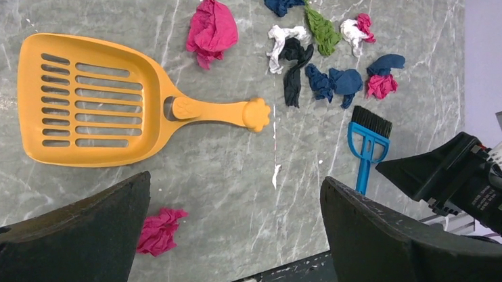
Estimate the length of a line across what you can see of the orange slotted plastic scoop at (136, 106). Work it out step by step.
True span ≈ 23.7 cm
Edges: (17, 96), (269, 118)
Span in the image = √((269 − 17)² + (118 − 96)²) = 253 px
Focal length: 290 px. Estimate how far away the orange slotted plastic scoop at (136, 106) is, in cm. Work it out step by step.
Distance = focal length × true span ÷ span in the image = 290 × 23.7 ÷ 253 = 27.2 cm
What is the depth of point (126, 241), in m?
0.121
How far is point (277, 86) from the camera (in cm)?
37.8
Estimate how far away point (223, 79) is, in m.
0.335
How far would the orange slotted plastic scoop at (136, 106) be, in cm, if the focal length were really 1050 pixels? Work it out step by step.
Distance = focal length × true span ÷ span in the image = 1050 × 23.7 ÷ 253 = 98.4 cm
